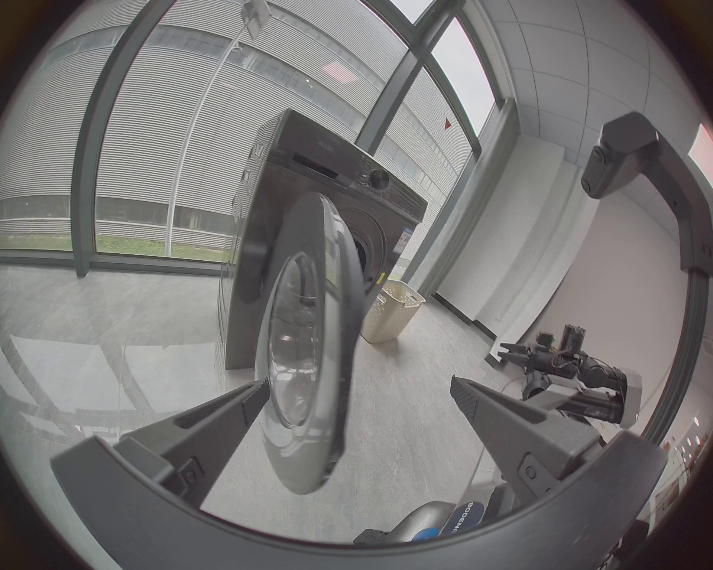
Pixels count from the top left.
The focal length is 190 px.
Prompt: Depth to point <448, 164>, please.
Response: 172.5 cm

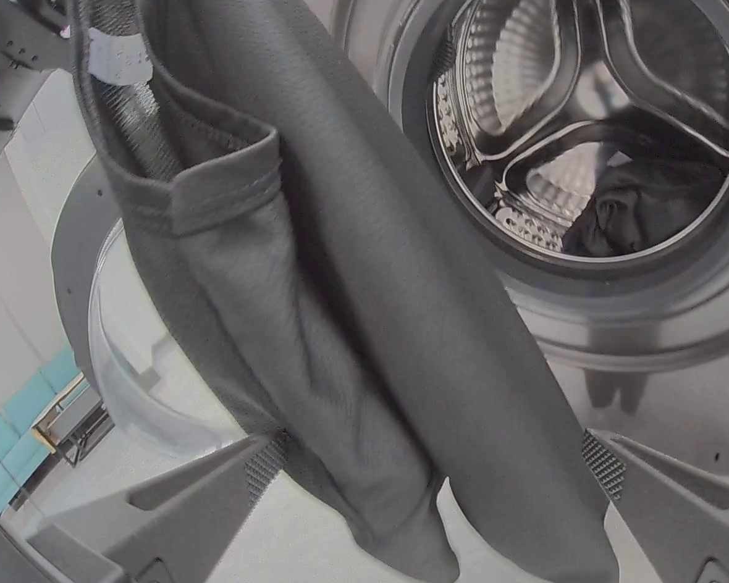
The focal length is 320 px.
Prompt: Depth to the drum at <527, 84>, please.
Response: 38.8 cm

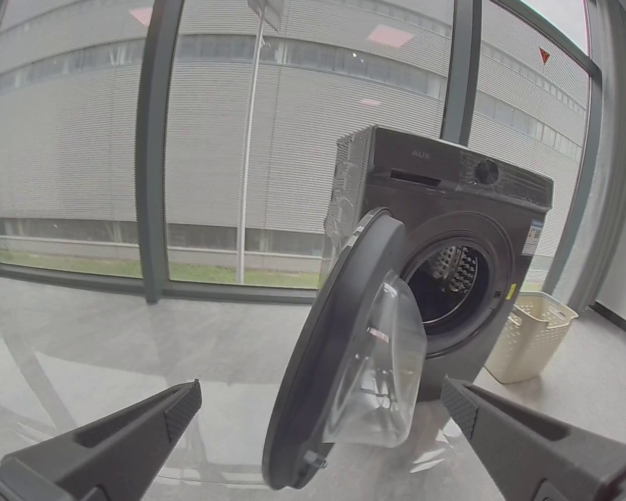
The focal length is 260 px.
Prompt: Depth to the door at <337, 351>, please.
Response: 21.3 cm

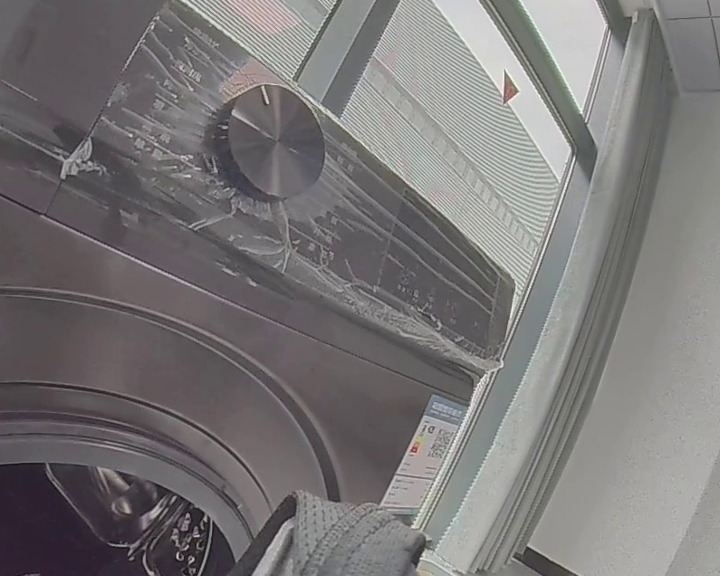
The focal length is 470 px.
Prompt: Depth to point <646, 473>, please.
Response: 197.7 cm

